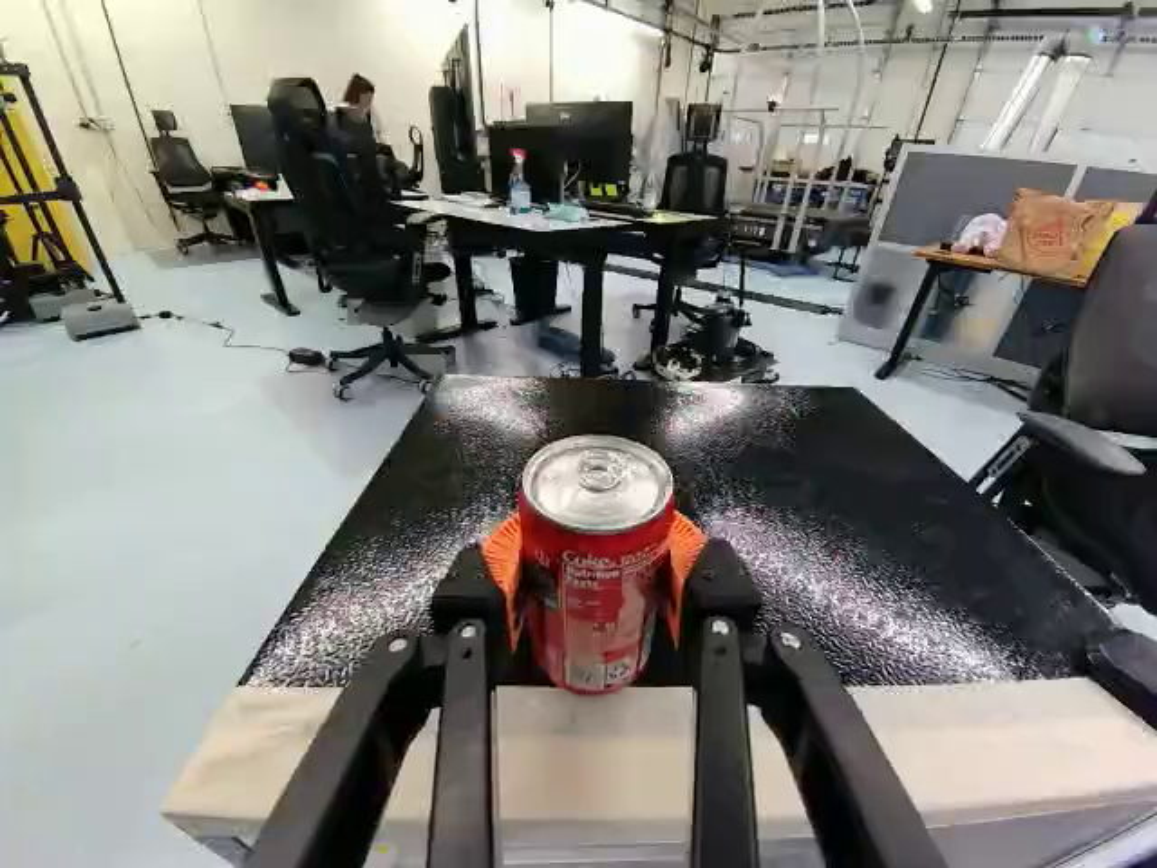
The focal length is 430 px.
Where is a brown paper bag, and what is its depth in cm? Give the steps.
Pixel: (1051, 230)
Edge pixels: (1049, 273), (1062, 198)
Apparent span = sqrt((1062 - 1049)**2 + (273 - 198)**2) = 76 px
Actual span ~ 31.7 cm
Depth = focal length * actual span / apparent span = 430 * 31.7 / 76 = 179.4 cm
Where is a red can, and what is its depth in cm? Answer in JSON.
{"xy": [597, 498], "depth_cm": 15.9}
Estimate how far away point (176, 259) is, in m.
4.381
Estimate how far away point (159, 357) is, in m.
2.394
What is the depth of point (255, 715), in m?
0.174
